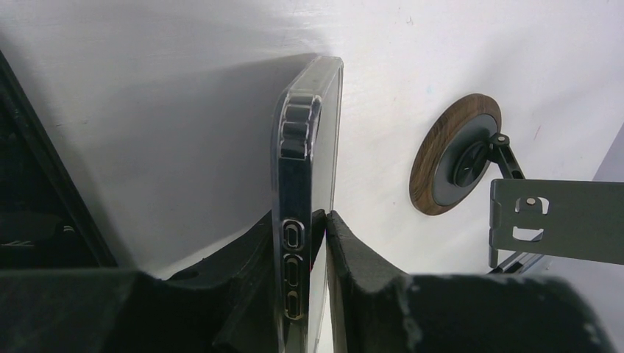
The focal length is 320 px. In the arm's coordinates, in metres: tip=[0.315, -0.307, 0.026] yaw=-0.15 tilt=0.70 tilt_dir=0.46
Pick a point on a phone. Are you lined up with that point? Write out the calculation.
Phone: pixel (305, 147)
Going straight down, the gripper lands at: (291, 201)
Offset right in the picture ≈ -0.029 m (as if seen from straight overhead; perspective puts the point's pixel right of the landing spot)
Offset up in the picture ≈ 0.059 m
Picture right, in the arm's axes = (cos(yaw), sin(yaw)) = (cos(-0.15), sin(-0.15)) = (0.989, -0.149)
Picture up, in the arm's axes = (-sin(yaw), cos(yaw)) = (0.149, 0.989)
Move = offset right × picture right + offset up × picture up = -0.029 × (0.989, -0.149) + 0.059 × (0.149, 0.989) = (-0.020, 0.063) m
New position = tip + move = (0.315, -0.307) + (-0.020, 0.063) = (0.295, -0.244) m
Length of the move = √((-0.020)² + 0.063²) = 0.066 m
Lined up (within 0.02 m)? 0.066 ≥ 0.02, so no
